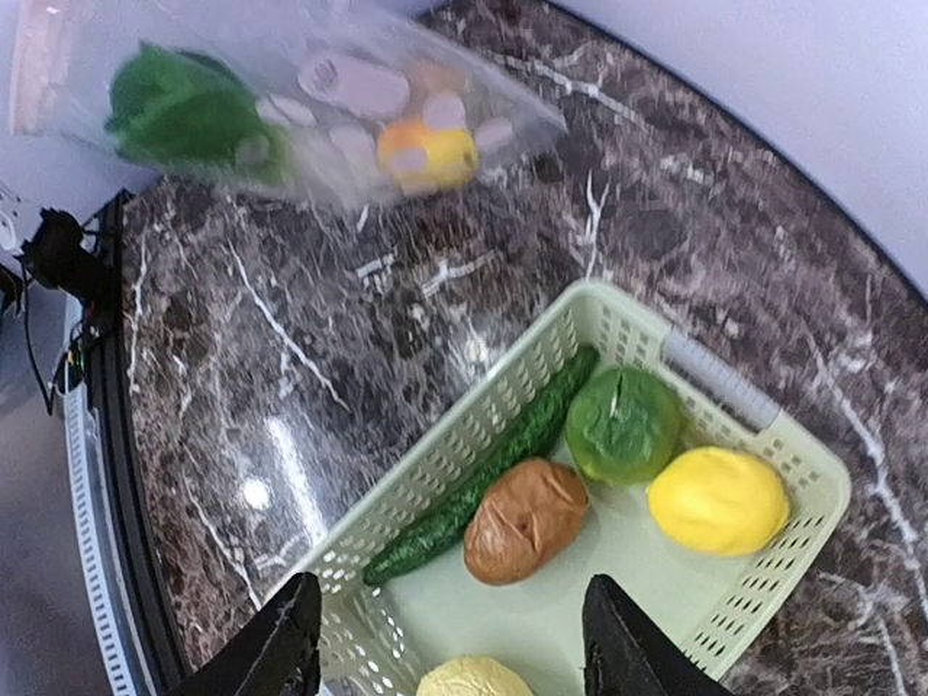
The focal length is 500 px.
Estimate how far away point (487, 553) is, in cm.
26.7
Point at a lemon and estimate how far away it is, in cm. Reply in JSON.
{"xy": [719, 500], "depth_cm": 23.9}
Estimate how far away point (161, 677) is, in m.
0.334
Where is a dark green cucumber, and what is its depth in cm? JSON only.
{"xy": [532, 434], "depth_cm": 32.0}
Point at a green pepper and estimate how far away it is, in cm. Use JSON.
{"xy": [627, 413], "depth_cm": 28.1}
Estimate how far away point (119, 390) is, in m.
0.486
